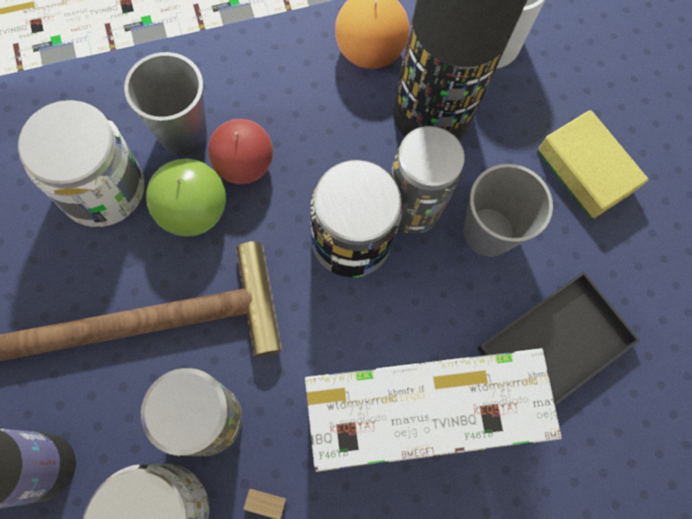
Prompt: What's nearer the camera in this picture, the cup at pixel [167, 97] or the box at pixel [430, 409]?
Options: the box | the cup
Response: the box

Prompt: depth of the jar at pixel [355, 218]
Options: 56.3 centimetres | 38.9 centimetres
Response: 56.3 centimetres

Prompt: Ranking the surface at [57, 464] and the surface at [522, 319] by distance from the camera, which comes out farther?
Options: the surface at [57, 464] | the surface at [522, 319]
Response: the surface at [522, 319]

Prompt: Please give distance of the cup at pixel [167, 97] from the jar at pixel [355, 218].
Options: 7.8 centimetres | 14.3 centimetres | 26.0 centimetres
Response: 26.0 centimetres

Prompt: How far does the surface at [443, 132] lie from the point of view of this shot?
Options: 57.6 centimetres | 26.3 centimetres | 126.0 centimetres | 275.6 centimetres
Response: 57.6 centimetres

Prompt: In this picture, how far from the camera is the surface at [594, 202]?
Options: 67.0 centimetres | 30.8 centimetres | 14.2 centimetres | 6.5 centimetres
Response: 67.0 centimetres

